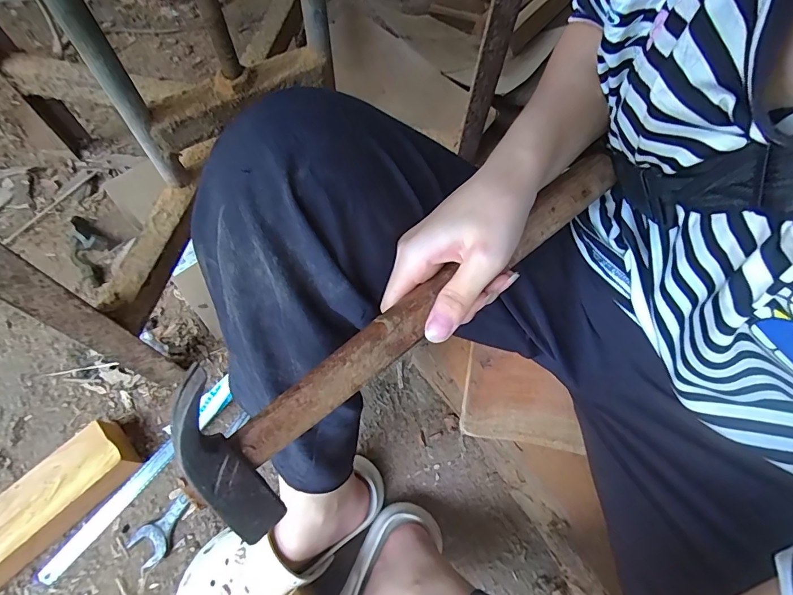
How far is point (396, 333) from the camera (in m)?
0.24
